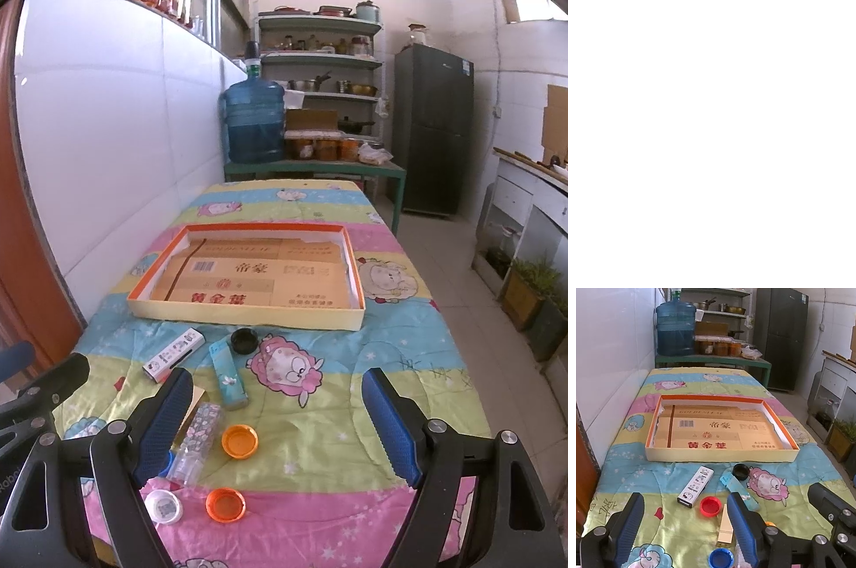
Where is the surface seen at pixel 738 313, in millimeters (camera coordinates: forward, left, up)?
(1872, -343, 1436)

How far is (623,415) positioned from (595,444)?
0.175 meters

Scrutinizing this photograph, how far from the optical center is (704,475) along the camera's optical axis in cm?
28.0

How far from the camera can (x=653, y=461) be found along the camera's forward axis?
298 mm

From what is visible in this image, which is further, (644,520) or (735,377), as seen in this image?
(735,377)

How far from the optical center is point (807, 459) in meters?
0.366

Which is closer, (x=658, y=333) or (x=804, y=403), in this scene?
(x=658, y=333)

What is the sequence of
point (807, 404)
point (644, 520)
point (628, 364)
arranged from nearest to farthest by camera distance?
point (644, 520) < point (628, 364) < point (807, 404)

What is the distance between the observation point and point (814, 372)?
204.9cm

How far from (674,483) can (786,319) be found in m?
2.312

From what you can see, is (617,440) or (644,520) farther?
(617,440)

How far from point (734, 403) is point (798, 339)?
2.101 metres

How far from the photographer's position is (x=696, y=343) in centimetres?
113.5

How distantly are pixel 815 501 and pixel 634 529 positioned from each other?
0.445 ft

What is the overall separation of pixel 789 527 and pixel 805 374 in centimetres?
248.6

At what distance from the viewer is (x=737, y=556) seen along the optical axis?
0.174m

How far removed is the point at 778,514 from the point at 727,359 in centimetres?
108.4

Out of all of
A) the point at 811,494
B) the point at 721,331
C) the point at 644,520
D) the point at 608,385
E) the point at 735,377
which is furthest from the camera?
the point at 721,331

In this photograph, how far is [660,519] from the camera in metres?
0.210

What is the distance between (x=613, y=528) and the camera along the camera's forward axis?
65 mm

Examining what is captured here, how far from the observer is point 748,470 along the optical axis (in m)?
0.302

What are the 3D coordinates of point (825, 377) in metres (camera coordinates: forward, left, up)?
(1.346, -1.010, 0.477)

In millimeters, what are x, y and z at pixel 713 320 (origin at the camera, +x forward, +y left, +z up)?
(2088, -25, 1446)
